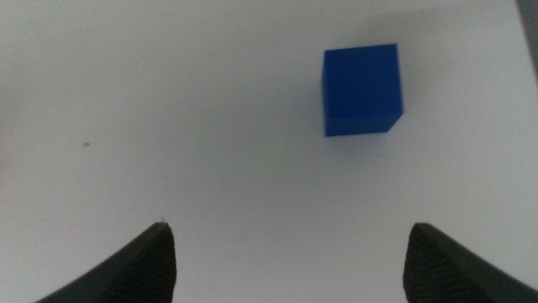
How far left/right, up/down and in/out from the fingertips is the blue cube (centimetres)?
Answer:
right 5.5 centimeters; up 2.0 centimeters; forward 15.3 centimeters
